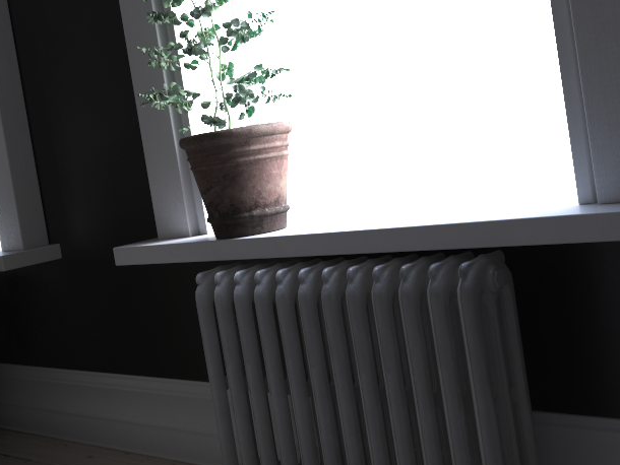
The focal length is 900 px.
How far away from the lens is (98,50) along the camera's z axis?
141 inches

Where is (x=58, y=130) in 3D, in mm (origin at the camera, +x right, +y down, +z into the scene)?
(-1094, -444, 3846)

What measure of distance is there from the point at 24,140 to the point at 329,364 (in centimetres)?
203

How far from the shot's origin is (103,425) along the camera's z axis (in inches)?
155

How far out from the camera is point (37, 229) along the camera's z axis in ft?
13.1

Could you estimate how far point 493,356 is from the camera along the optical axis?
2315 mm

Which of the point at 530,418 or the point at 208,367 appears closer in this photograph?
the point at 530,418

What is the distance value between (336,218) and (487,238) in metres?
0.82

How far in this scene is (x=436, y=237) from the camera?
2355 mm

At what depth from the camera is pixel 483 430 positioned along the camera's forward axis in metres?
2.26

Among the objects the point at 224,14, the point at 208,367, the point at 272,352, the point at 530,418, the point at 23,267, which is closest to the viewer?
the point at 530,418

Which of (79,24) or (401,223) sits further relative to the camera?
(79,24)

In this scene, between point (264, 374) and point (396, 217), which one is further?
point (264, 374)

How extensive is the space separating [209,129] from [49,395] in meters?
1.74

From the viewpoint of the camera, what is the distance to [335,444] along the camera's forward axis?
2618mm

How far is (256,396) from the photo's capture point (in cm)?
277

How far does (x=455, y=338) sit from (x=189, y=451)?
158cm

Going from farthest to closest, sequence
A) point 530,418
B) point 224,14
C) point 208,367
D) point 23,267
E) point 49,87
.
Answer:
point 23,267, point 49,87, point 224,14, point 208,367, point 530,418

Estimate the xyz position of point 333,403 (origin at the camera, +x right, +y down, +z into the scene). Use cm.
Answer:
(7, 53, 282)

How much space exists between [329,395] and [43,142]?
2.01m

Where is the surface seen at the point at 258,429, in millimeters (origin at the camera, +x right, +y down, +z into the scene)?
(-159, 606, 2778)

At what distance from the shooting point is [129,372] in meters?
3.80

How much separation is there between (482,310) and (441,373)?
188 millimetres
